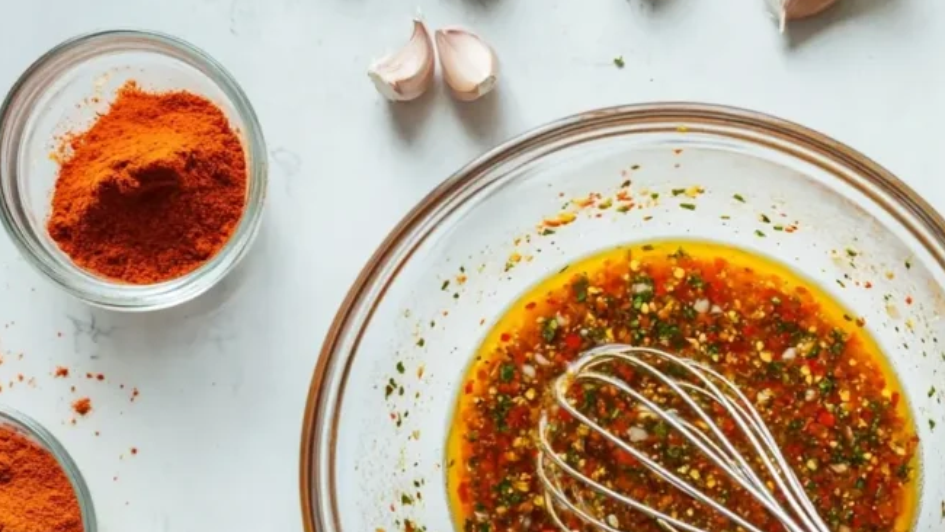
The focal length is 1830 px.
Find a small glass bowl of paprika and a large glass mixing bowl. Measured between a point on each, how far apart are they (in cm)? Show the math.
Small glass bowl of paprika: at (130, 170), depth ~ 56.5 cm
Large glass mixing bowl: at (420, 378), depth ~ 55.5 cm
Difference in the image plane ~ 11.2 cm
Depth difference = 56.5 - 55.5 = 1.0 cm
Straight-line distance = sqrt(difference in the image plane**2 + depth difference**2) = sqrt(11.2**2 + 1.0**2) = 11.2 cm
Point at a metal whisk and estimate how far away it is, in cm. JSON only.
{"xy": [743, 467], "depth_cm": 53.4}
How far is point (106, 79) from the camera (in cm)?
59.1
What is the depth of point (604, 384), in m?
0.563
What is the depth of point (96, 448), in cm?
58.5
